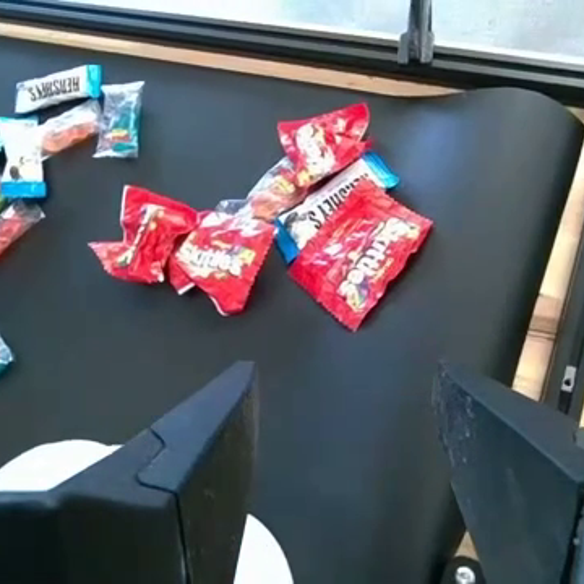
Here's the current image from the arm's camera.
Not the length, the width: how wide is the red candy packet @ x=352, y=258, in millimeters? The red candy packet @ x=352, y=258: about 82 mm.
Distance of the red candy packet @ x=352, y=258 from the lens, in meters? 0.335 m.
